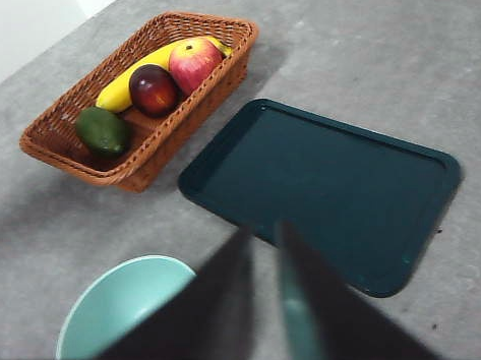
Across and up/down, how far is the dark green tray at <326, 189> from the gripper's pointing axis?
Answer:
Right: 6.5 cm; down: 15.7 cm.
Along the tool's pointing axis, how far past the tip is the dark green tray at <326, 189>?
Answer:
About 30.9 cm.
